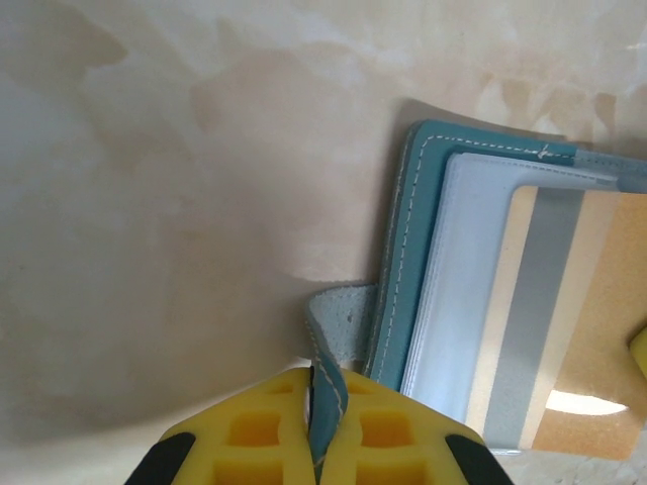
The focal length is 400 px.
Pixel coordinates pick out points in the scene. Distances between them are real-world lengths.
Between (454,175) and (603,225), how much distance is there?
5.4 centimetres

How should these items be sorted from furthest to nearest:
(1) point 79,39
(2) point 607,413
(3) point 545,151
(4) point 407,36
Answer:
(2) point 607,413 > (3) point 545,151 > (4) point 407,36 > (1) point 79,39

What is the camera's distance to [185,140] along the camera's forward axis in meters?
0.074

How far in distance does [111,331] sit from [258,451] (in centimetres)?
4.2

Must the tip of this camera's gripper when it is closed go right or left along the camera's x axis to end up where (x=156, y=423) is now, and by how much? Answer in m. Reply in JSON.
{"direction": "left", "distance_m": 0.038}

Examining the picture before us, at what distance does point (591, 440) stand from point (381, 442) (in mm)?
111

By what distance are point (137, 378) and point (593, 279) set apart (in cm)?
12.7

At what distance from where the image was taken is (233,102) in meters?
0.075

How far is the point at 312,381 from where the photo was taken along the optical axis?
0.083 m

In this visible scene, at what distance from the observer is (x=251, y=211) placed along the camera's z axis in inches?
3.30

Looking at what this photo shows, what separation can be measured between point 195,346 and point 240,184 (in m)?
0.038

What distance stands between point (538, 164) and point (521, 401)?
7.4 cm

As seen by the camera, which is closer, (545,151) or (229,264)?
(229,264)

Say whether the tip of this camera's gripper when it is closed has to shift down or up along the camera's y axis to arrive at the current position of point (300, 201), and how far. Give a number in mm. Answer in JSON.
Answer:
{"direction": "up", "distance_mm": 44}

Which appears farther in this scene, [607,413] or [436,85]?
[607,413]

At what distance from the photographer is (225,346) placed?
0.092 m

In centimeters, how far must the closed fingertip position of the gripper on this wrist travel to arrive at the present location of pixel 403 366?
2.6

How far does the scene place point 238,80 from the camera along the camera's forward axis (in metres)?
0.075

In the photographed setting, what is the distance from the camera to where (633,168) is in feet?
0.388

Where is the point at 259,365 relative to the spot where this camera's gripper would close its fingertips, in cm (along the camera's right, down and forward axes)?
(-1.5, -0.5, 0.3)

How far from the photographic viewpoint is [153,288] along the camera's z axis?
0.081m

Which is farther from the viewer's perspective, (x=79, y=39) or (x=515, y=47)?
(x=515, y=47)

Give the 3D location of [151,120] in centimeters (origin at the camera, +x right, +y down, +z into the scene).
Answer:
(-3.0, -2.3, 7.1)

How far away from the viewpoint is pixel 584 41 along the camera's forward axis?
10.4 cm

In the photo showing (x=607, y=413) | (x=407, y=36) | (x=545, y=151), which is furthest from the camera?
(x=607, y=413)

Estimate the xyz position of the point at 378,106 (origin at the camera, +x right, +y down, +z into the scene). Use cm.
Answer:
(1.4, -3.1, 8.7)

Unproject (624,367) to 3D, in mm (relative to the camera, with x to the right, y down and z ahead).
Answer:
(102, 40, 131)
